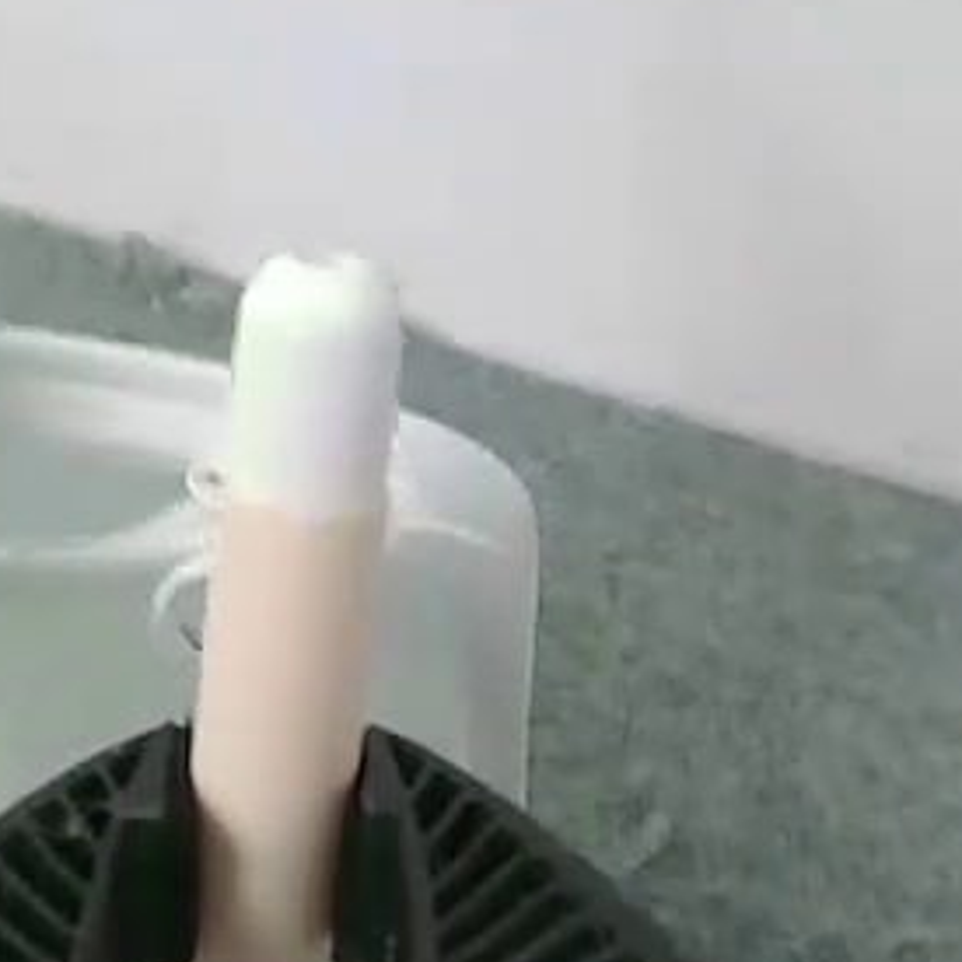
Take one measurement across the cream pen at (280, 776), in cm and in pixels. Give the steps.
Real size ≈ 1.3 cm
Opposite edges: (189, 770), (350, 782)
Apparent size = √((350 - 189)² + (782 - 770)²) = 161 px
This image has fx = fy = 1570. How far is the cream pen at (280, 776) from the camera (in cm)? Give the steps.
Depth = focal length × real size / apparent size = 1570 × 1.3 / 161 = 12.7 cm
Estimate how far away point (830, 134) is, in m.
0.446
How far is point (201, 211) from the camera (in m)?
0.598
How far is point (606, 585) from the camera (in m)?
0.461
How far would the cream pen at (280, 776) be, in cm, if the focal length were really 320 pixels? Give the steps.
Depth = focal length × real size / apparent size = 320 × 1.3 / 161 = 2.6 cm
